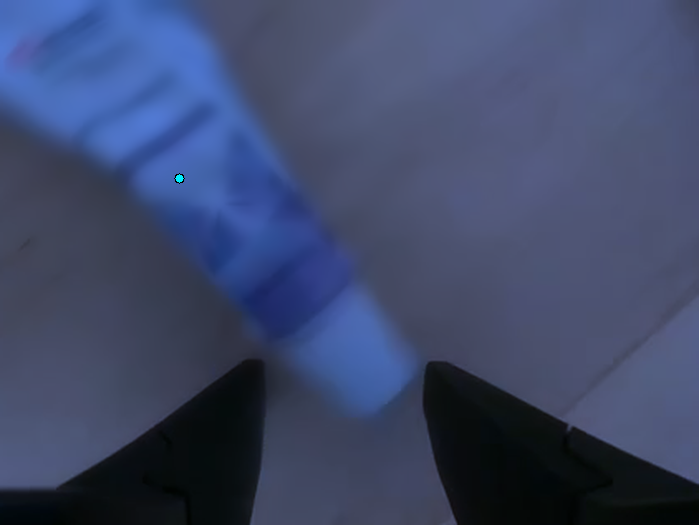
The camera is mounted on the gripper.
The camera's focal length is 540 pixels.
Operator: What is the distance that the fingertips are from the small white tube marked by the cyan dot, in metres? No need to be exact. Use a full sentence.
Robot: The Euclidean distance from the gripper fingertips to the small white tube marked by the cyan dot is 0.05 m.
